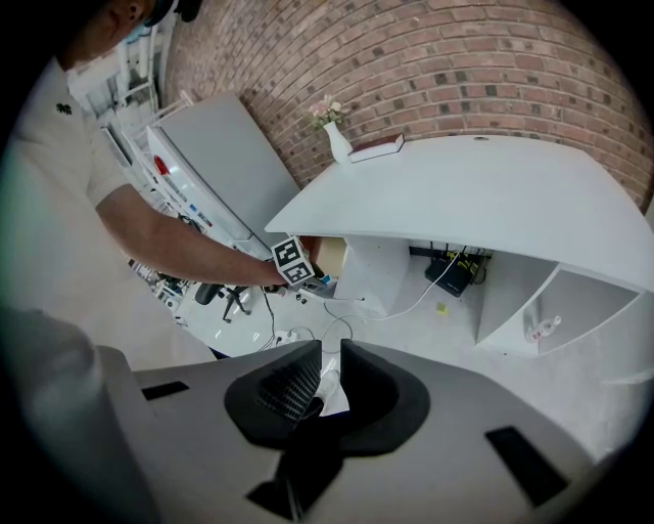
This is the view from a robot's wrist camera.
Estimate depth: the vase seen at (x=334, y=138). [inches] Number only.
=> 26.8
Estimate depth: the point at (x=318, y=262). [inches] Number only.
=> 29.8
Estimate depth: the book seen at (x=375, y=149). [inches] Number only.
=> 22.8
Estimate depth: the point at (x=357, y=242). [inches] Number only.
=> 21.3
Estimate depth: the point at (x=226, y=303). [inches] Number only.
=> 82.5
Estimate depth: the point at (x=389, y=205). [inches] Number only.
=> 13.9
